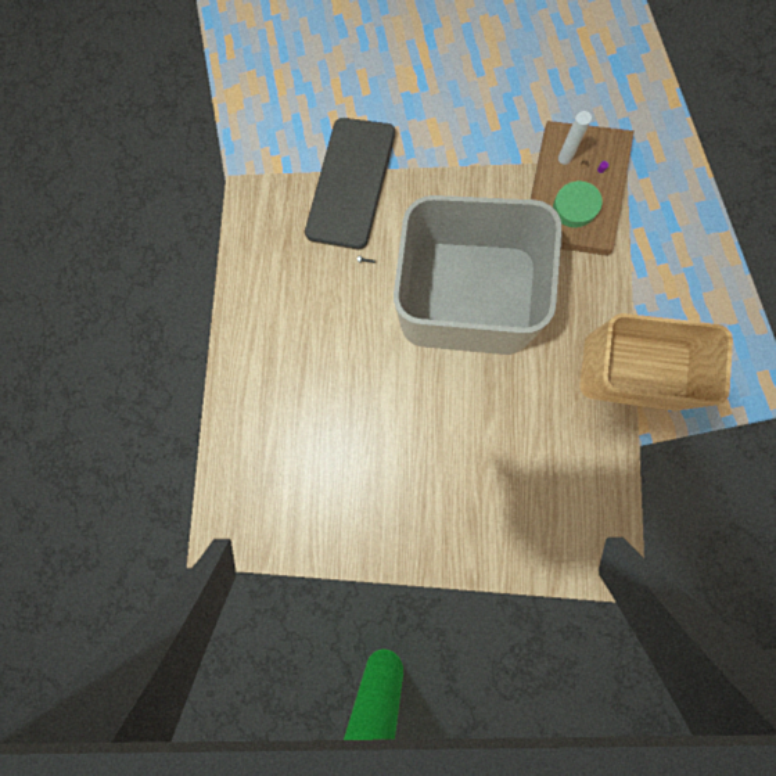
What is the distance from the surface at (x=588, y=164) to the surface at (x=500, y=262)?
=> 13.3 centimetres
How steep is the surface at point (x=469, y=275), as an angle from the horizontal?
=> 0°
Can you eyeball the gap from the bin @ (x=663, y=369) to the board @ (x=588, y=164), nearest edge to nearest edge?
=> 7.8 centimetres
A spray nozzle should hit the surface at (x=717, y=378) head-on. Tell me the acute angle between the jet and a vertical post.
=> 90°
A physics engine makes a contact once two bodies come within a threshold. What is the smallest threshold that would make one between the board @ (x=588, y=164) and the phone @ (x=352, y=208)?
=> 15.6 centimetres
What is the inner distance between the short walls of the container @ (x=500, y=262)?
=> 12.2 centimetres
